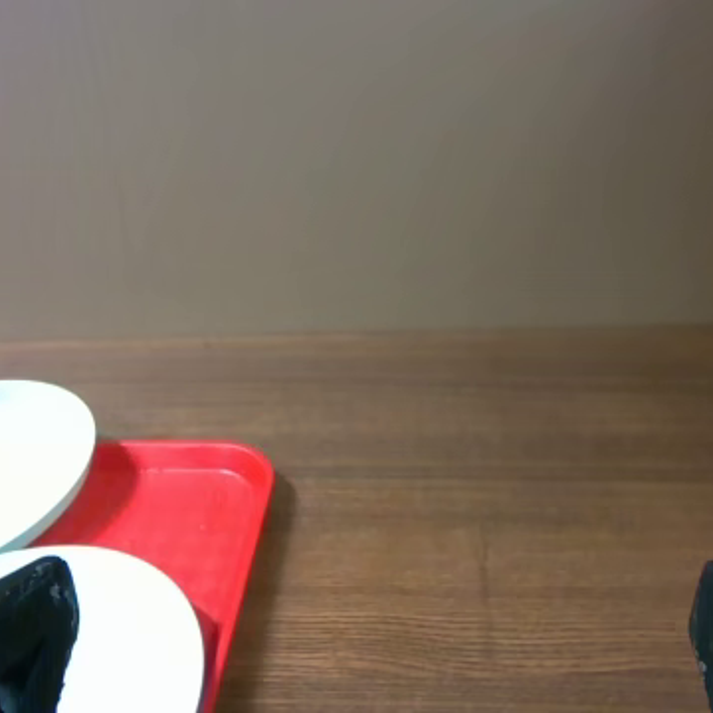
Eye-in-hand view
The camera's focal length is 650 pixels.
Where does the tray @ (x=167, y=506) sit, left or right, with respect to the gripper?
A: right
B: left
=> B
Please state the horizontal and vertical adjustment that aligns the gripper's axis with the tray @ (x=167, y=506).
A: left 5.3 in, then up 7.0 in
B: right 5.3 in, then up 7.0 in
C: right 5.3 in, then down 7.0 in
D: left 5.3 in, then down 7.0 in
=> D
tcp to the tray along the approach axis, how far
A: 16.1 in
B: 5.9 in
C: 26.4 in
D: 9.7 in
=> D
